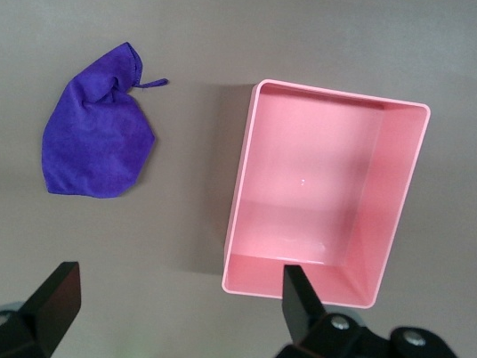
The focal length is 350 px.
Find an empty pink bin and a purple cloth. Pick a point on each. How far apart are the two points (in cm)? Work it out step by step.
Empty pink bin: at (239, 189), depth ≈ 49.0 cm
Purple cloth: at (97, 140), depth ≈ 55.2 cm
Offset in the image plane ≈ 23.3 cm
Depth offset = 55.2 − 49.0 = 6.2 cm
Straight-line distance = √(offset in the image plane² + depth offset²) = √(23.3² + 6.2²) = 24.1 cm
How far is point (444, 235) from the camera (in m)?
0.62
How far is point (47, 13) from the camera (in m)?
0.52
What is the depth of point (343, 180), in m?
0.59
